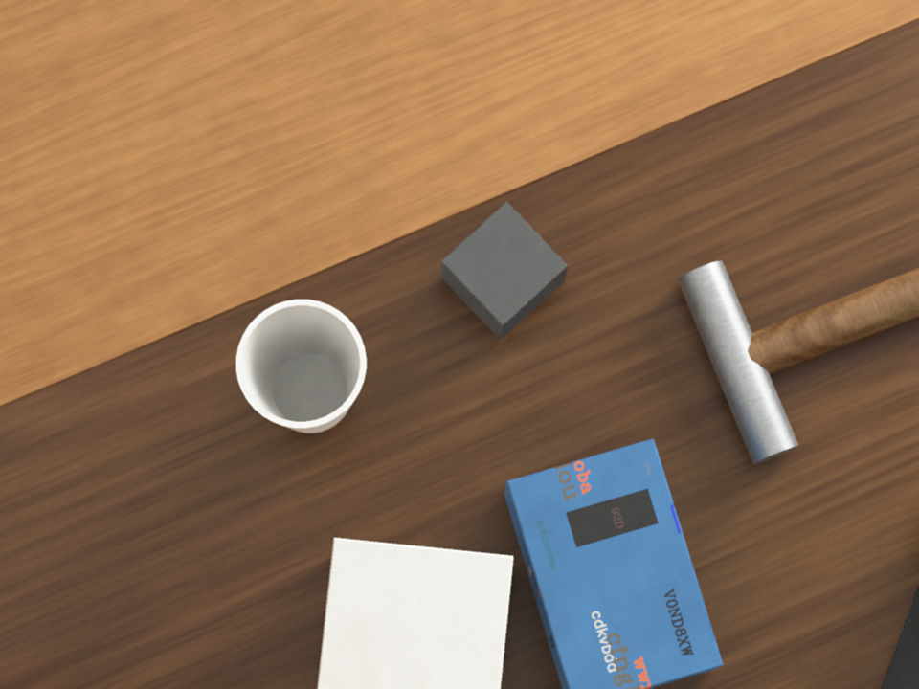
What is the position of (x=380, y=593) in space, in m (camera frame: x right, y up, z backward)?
(-0.041, -0.129, -1.386)

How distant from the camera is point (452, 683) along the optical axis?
1.379 meters

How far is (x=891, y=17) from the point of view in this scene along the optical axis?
2.293 metres

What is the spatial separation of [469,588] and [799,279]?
266 mm

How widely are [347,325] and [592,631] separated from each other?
20.4 cm

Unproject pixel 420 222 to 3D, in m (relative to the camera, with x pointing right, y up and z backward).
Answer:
(-0.033, 0.103, -2.261)

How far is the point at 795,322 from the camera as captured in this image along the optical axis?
1.462 meters

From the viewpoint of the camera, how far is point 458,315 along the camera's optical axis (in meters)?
1.485

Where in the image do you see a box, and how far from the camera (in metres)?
(612,572), 1.400 metres

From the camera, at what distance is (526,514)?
1.404 meters

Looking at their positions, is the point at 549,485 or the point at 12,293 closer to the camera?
the point at 549,485

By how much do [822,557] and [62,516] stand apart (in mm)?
417

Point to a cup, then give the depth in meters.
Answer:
[302,365], 1.476 meters

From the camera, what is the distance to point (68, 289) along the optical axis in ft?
7.380

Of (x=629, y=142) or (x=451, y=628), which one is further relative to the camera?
(x=629, y=142)

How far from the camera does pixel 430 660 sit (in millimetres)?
1381

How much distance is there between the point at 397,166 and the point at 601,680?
3.099 ft

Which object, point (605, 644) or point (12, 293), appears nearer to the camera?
point (605, 644)

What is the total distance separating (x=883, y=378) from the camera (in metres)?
1.481
